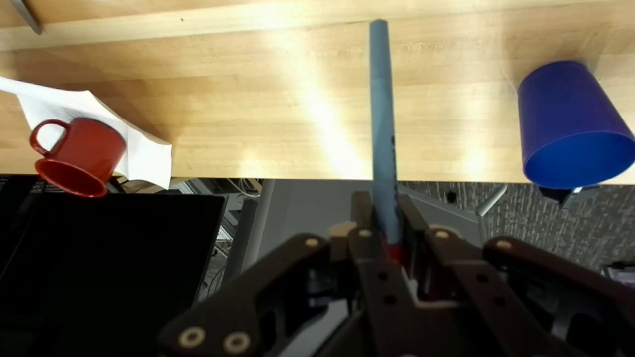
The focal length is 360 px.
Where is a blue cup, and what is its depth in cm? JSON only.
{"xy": [565, 109], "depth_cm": 29.8}
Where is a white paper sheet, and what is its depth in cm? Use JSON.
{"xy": [149, 158], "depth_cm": 55.9}
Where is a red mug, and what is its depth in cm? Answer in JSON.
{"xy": [94, 149], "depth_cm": 49.0}
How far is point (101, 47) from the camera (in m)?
0.40
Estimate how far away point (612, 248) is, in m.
1.97
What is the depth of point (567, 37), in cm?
31.8
